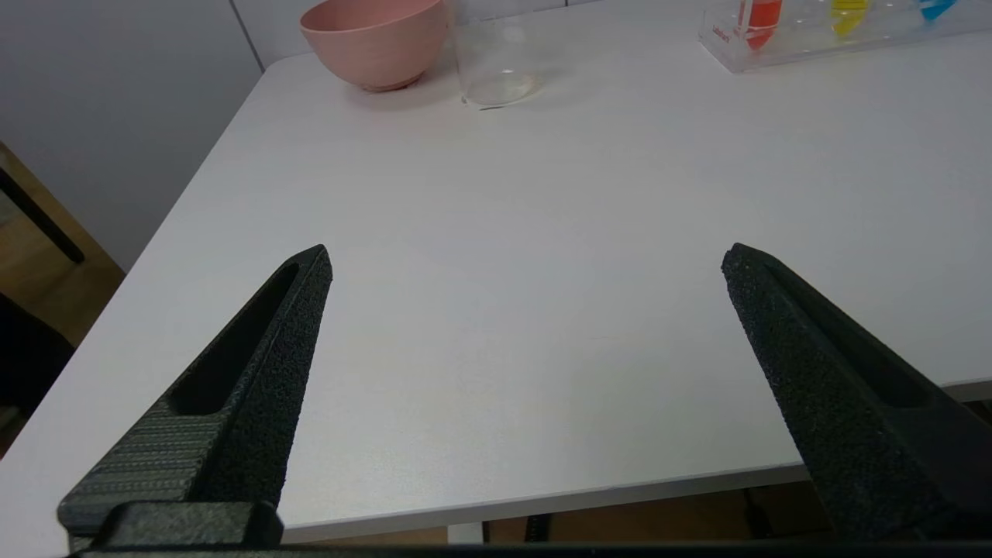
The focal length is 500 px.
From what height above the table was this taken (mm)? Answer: It's 218 mm up.
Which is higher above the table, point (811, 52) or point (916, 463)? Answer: It's point (916, 463).
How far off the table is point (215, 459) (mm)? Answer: It's 158 mm up.
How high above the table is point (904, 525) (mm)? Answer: It's 140 mm up.
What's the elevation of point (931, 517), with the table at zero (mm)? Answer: Its height is 145 mm.
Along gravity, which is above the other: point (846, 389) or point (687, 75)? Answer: It's point (846, 389).
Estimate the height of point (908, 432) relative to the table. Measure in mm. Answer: It's 146 mm up.
